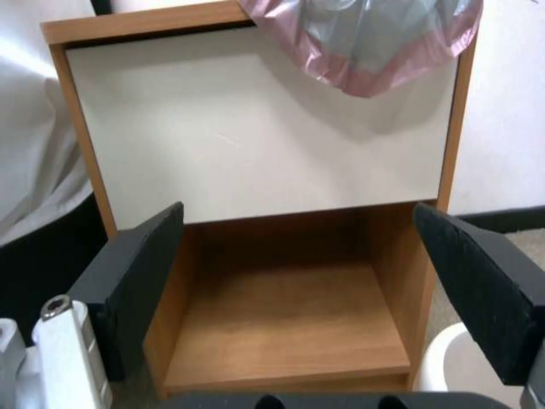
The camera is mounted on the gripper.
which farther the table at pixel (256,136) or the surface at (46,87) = surface at (46,87)
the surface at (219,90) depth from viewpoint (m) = 0.258
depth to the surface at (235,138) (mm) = 274
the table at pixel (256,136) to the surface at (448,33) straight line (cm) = 16.6
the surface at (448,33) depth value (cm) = 20.0
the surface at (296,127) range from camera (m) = 0.271
